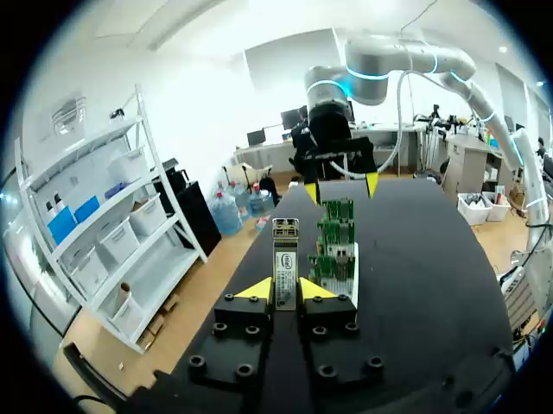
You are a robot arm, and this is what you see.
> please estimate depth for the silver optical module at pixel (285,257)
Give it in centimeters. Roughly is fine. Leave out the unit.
10
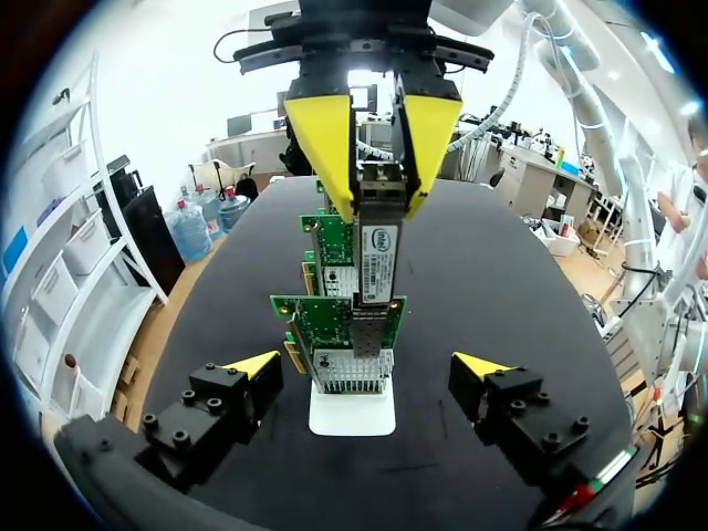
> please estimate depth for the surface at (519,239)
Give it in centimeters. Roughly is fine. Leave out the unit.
43
